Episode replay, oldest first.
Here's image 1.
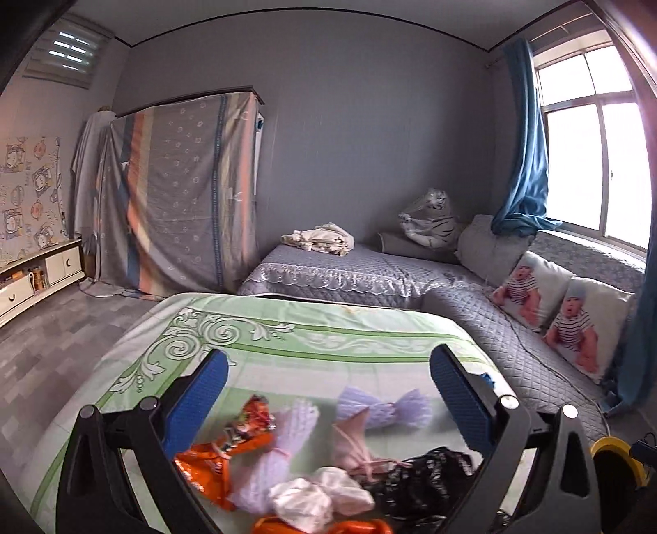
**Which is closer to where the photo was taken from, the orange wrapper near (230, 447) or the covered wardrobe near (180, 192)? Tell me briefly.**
The orange wrapper is closer to the camera.

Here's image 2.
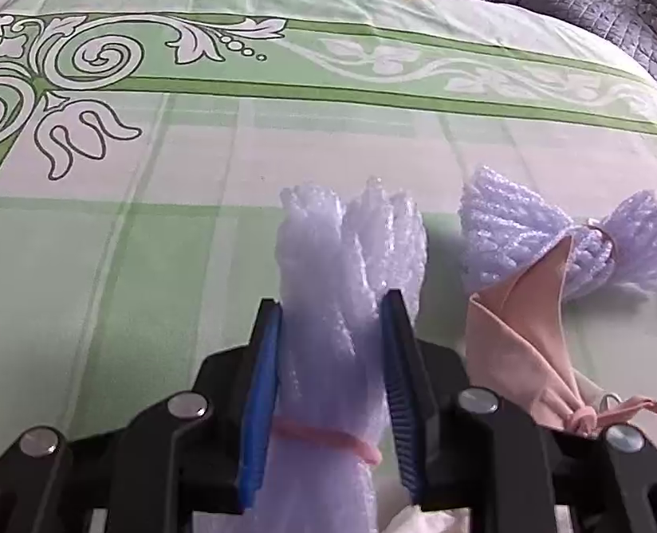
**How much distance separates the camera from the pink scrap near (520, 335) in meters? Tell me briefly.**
It's 0.17 m away.

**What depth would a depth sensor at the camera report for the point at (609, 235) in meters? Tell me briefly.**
Looks like 0.20 m.

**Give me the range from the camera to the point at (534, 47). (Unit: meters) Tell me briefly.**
0.38 m.

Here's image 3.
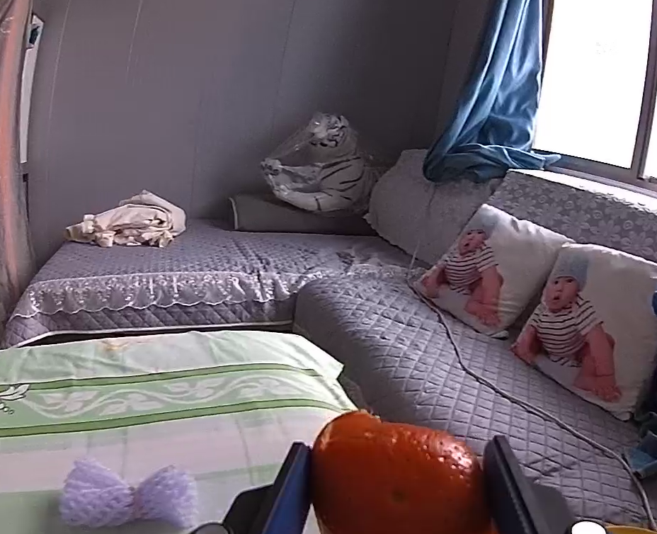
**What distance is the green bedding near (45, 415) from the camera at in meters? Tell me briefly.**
It's about 0.41 m away.

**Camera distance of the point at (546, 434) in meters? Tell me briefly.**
About 0.67 m from the camera.

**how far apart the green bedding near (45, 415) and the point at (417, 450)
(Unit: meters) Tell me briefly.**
Approximately 0.49 m.

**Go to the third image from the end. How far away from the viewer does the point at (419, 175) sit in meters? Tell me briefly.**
It's 2.07 m away.

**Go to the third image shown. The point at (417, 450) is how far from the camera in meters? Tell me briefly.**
Estimated at 0.10 m.

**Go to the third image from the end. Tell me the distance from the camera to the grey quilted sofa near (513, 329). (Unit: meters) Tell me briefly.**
It's 0.86 m away.

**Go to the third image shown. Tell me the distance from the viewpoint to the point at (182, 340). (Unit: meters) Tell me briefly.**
Somewhere near 0.61 m.

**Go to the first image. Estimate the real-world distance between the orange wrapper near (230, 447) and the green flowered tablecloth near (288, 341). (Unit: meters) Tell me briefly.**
About 0.26 m apart.

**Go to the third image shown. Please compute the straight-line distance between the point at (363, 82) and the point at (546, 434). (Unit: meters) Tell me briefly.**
Around 2.14 m, point to point.

